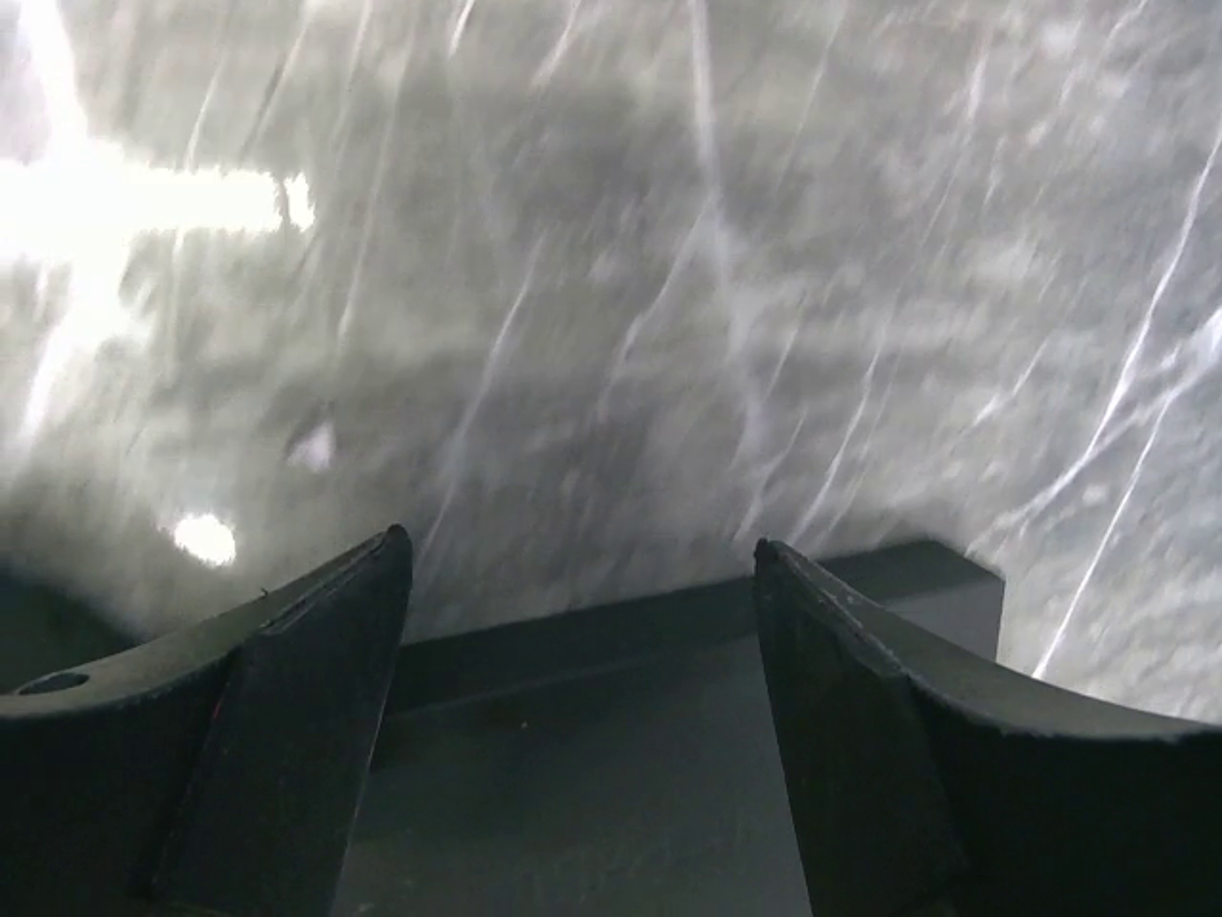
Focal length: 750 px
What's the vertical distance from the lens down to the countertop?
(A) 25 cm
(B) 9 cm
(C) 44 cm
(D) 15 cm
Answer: (D) 15 cm
